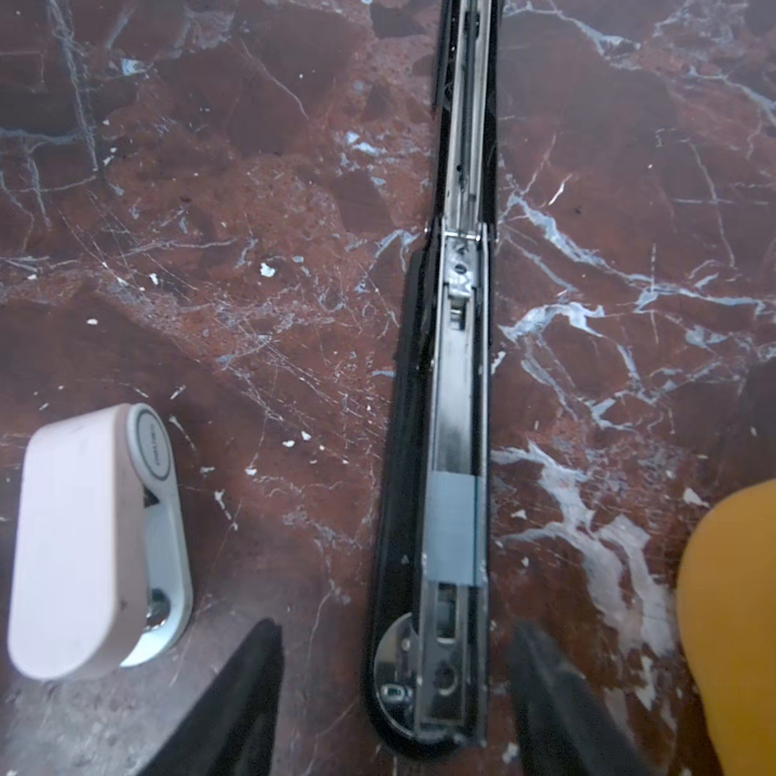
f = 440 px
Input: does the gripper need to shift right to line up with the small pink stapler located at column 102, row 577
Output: No.
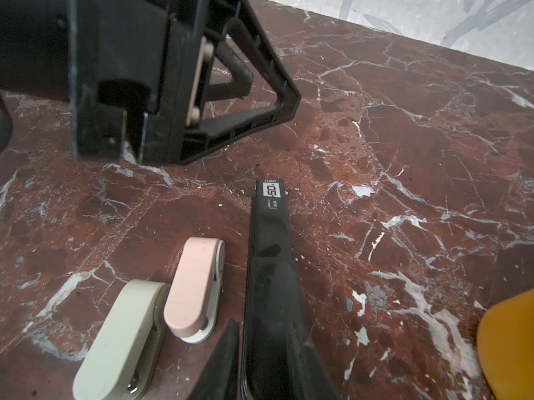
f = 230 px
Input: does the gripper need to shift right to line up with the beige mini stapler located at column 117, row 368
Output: No.
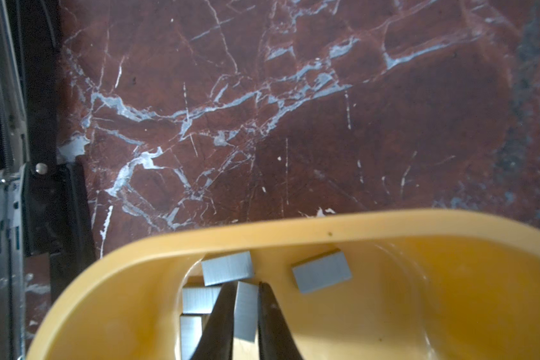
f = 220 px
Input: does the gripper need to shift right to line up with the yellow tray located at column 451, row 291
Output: Yes.
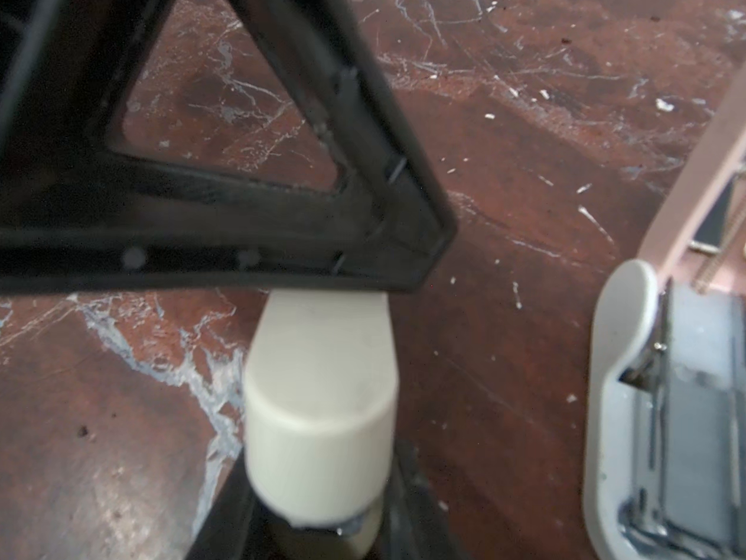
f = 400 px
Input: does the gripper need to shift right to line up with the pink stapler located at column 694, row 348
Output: Yes.
